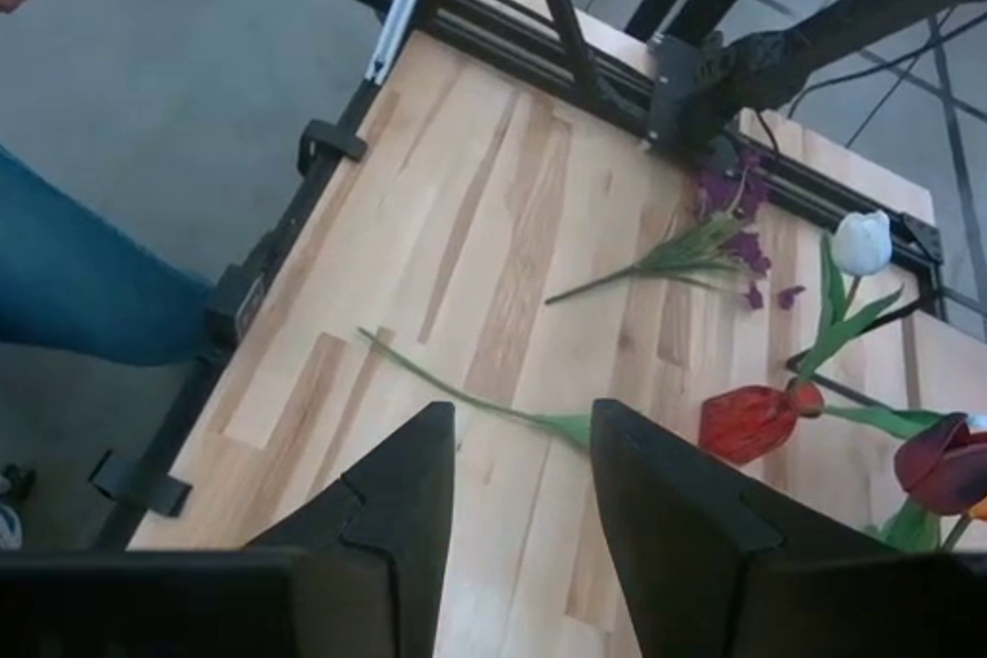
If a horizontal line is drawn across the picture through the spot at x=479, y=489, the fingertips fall above it.
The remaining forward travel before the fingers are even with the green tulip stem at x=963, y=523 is 6.1 in.
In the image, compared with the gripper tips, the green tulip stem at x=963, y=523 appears lower.
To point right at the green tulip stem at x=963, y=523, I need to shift 9.3 in right and 5.8 in down.
